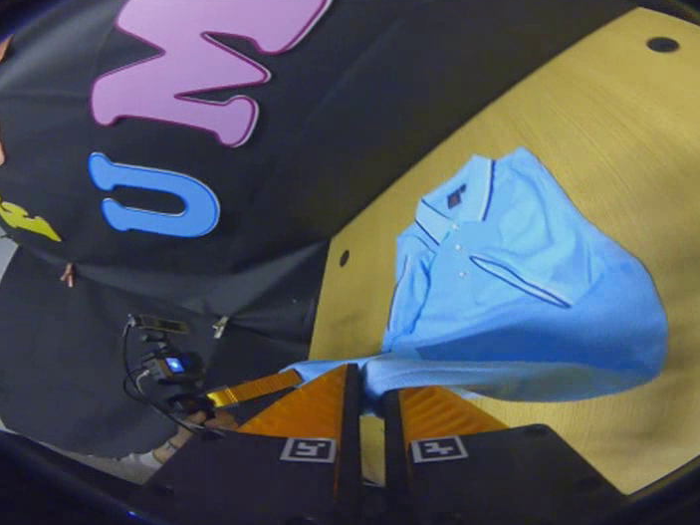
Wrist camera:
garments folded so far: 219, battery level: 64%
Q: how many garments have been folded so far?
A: 219 garments
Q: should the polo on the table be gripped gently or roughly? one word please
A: gently
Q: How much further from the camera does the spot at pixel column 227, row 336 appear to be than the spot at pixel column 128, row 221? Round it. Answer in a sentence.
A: The spot at pixel column 227, row 336 is farther by 28 cm.
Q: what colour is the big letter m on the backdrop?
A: the letter m is a pinkish purple.
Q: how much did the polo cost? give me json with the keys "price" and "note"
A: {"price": null, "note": "can't tell the price from a photo"}
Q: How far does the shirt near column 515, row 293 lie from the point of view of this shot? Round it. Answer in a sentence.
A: It's 30 cm away.
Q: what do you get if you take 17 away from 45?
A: taking 17 away from 45 leaves 28.
